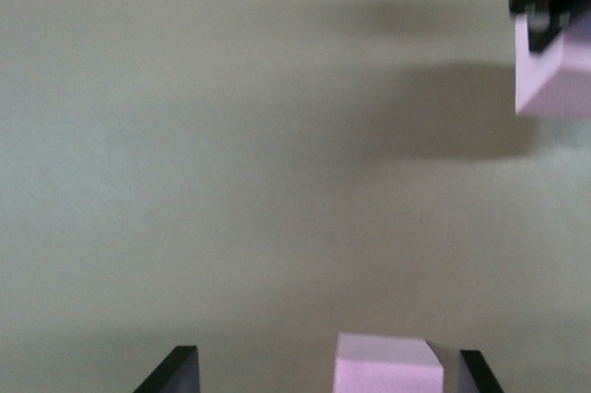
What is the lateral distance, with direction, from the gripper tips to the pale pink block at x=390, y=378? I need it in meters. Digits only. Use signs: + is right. +0.03
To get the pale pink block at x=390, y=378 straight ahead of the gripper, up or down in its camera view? down
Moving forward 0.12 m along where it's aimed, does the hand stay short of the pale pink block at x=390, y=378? No
